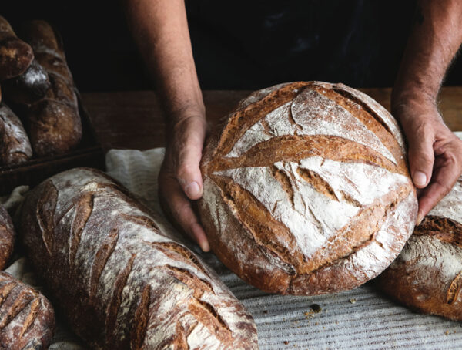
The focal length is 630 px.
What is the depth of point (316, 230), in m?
0.773
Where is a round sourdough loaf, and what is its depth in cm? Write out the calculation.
Location: (307, 190)
Edges: (199, 205), (407, 174)
Apparent size = √((407 - 199)² + (205 - 174)²) = 210 px
Actual size ≈ 26.5 cm
Distance from the camera = focal length · actual size / apparent size = 630 · 26.5 / 210 = 79.5 cm
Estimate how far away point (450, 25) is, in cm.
100.0
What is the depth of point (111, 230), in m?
0.817
